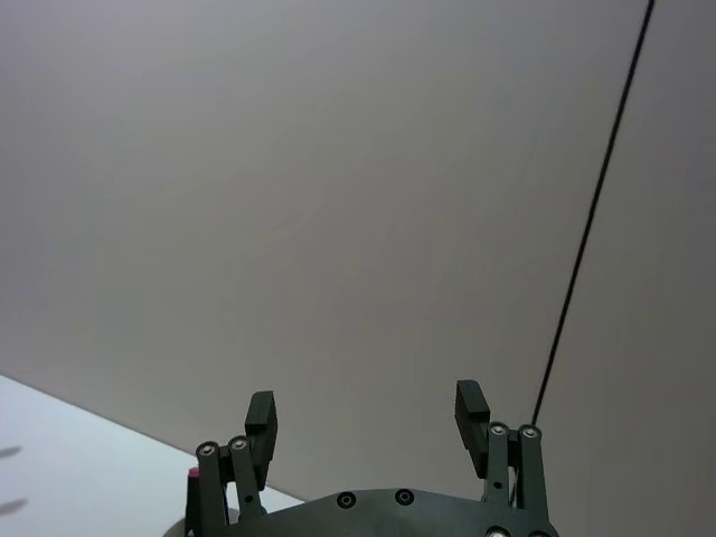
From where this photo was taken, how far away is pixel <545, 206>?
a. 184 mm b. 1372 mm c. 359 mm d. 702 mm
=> c
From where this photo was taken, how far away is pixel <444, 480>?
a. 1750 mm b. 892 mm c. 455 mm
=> c
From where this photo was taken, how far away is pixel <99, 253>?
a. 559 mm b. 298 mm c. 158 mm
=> a
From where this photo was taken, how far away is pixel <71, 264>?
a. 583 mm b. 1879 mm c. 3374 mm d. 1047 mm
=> a
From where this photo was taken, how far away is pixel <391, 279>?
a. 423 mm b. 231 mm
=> a
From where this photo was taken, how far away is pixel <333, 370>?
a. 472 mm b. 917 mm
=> a
